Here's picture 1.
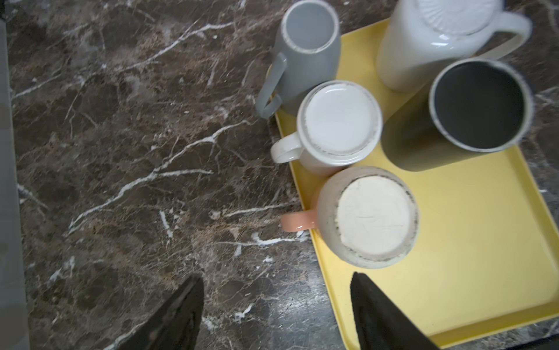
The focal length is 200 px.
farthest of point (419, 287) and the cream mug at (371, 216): Point (419, 287)
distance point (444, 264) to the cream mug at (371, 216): 16.1 cm
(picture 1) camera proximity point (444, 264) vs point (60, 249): Point (444, 264)
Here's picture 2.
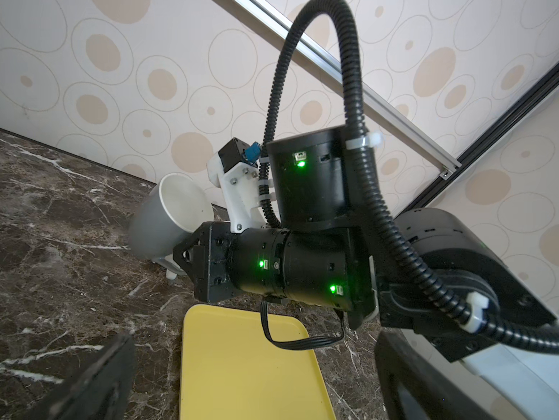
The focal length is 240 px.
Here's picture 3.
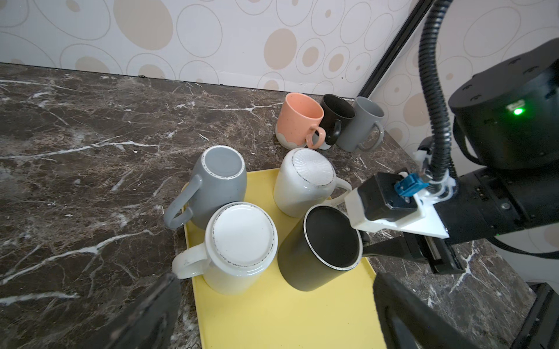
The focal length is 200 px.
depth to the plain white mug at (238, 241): 20.9 cm
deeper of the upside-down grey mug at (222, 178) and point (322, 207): Point (322, 207)
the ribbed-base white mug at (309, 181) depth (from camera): 28.8 cm
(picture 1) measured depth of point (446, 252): 23.8 cm
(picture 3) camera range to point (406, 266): 37.0 cm
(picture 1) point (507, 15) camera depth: 18.7 cm
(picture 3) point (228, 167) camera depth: 23.8 cm
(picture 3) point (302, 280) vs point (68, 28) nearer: Point (302, 280)
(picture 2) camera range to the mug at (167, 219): 25.4 cm
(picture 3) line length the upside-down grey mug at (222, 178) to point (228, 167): 1.8 cm
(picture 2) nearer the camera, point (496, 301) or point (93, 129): Point (496, 301)
